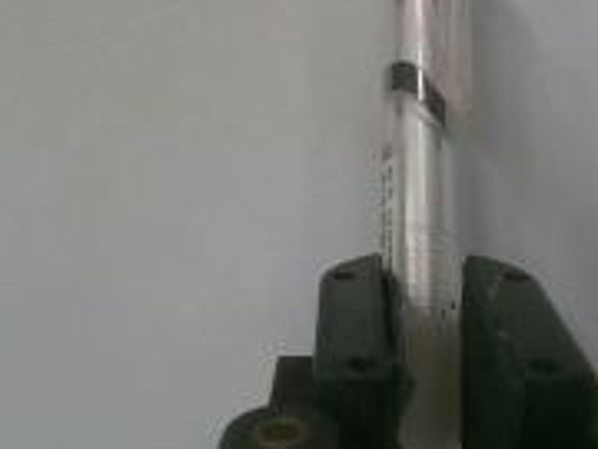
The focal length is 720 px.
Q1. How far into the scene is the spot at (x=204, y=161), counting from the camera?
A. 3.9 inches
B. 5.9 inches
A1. B

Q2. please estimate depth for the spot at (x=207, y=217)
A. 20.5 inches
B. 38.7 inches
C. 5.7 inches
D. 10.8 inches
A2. C

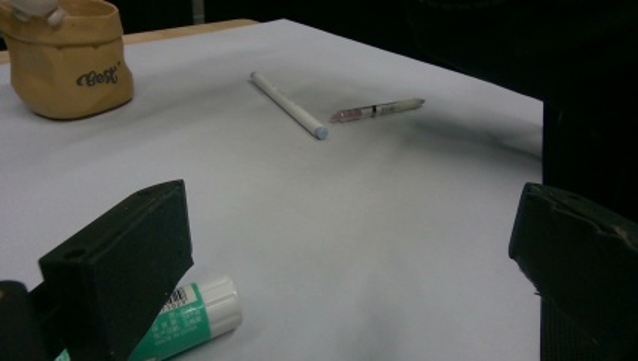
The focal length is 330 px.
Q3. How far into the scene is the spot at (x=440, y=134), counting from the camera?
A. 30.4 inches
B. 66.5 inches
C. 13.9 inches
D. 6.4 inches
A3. C

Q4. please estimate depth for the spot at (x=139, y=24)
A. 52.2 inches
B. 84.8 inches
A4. B

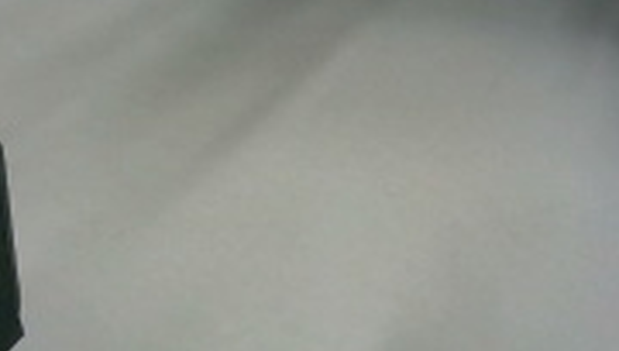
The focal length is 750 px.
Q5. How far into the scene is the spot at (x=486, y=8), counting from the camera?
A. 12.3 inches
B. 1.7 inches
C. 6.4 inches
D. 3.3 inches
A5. A

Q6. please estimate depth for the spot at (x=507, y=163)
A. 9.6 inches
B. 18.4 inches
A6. A

